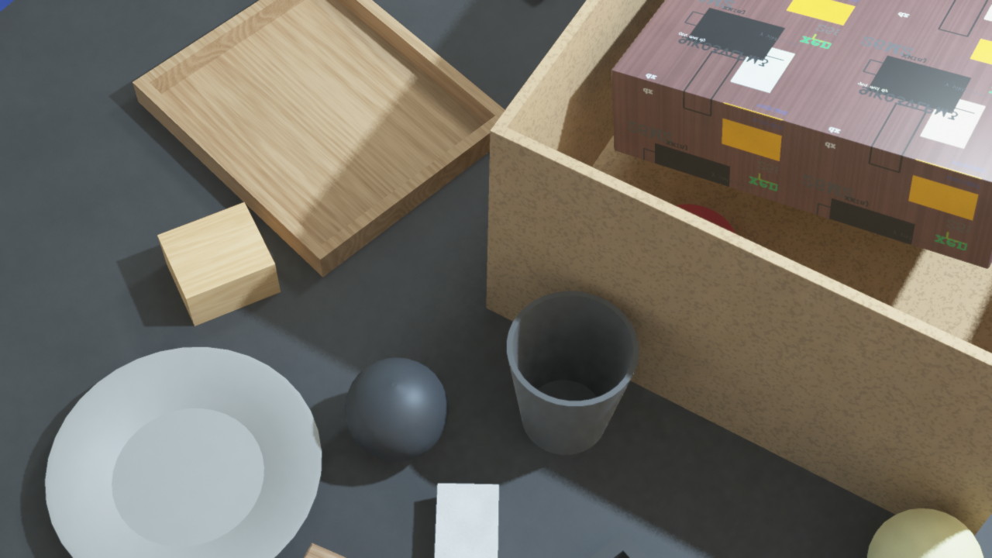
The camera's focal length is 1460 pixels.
### Identify the one closer to the camera: the plate seen at [184, 460] or the tray seen at [322, 118].
the plate

### Is the camera more than 110 cm away from the block seen at [219, 263]? Yes or no?
no

### please estimate depth for the spot at [776, 298]
Answer in centimetres.
70.5 cm

### Where along the depth axis is the cup seen at [570, 366], counting from the camera in centimetres?
82.7 cm

### Where along the depth axis is the spot at [353, 141], counting from the camera in centimetres?
92.8 cm

### Which is more close to camera, the spot at [286, 12] or the spot at [896, 393]?
the spot at [896, 393]

